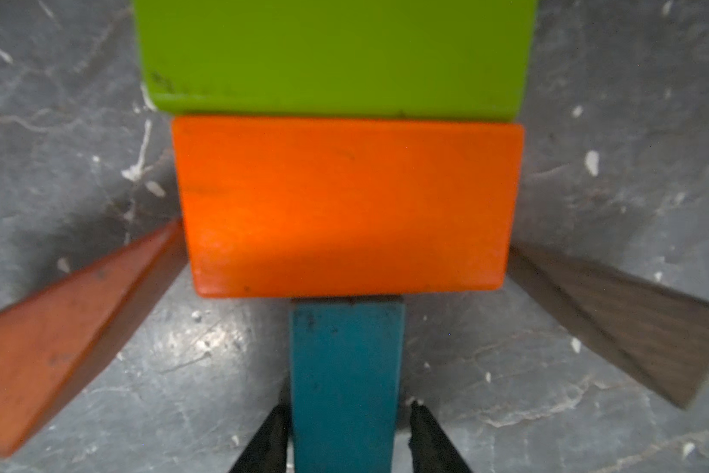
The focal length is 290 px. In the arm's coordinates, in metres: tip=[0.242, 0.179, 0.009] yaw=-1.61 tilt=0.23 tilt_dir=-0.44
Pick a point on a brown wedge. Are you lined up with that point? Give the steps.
Brown wedge: pixel (634, 321)
Where the gripper would land: (355, 418)
Error right in the picture ≈ 0.060 m
Error up in the picture ≈ 0.043 m
Picture right, in the arm's axes = (cos(yaw), sin(yaw)) = (cos(-1.61), sin(-1.61)) = (-0.039, -0.999)
Picture up, in the arm's axes = (-sin(yaw), cos(yaw)) = (0.999, -0.039)
Move = error right × picture right + error up × picture up = 0.060 × (-0.039, -0.999) + 0.043 × (0.999, -0.039) = (0.041, -0.062) m
Target = tip + move = (0.242, 0.179) + (0.041, -0.062) = (0.283, 0.117) m
Length of the move = √(0.041² + (-0.062)²) = 0.074 m
Lined up (within 0.02 m)? 0.074 ≥ 0.02, so no
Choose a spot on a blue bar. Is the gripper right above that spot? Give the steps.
Blue bar: pixel (344, 375)
Where the gripper would land: (355, 418)
Error right in the picture ≈ -0.004 m
Error up in the picture ≈ 0.027 m
Picture right, in the arm's axes = (cos(yaw), sin(yaw)) = (cos(-1.61), sin(-1.61)) = (-0.039, -0.999)
Picture up, in the arm's axes = (-sin(yaw), cos(yaw)) = (0.999, -0.039)
Move = error right × picture right + error up × picture up = -0.004 × (-0.039, -0.999) + 0.027 × (0.999, -0.039) = (0.027, 0.003) m
Target = tip + move = (0.242, 0.179) + (0.027, 0.003) = (0.269, 0.182) m
Length of the move = √(0.027² + 0.003²) = 0.027 m
Lined up (within 0.02 m)? 0.027 ≥ 0.02, so no
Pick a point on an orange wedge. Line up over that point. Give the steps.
Orange wedge: pixel (45, 352)
Where the gripper would land: (355, 418)
Error right in the picture ≈ -0.061 m
Error up in the picture ≈ 0.043 m
Picture right, in the arm's axes = (cos(yaw), sin(yaw)) = (cos(-1.61), sin(-1.61)) = (-0.039, -0.999)
Picture up, in the arm's axes = (-sin(yaw), cos(yaw)) = (0.999, -0.039)
Move = error right × picture right + error up × picture up = -0.061 × (-0.039, -0.999) + 0.043 × (0.999, -0.039) = (0.045, 0.059) m
Target = tip + move = (0.242, 0.179) + (0.045, 0.059) = (0.287, 0.238) m
Length of the move = √(0.045² + 0.059²) = 0.074 m
Already lined up (within 0.02 m)? 0.074 ≥ 0.02, so no
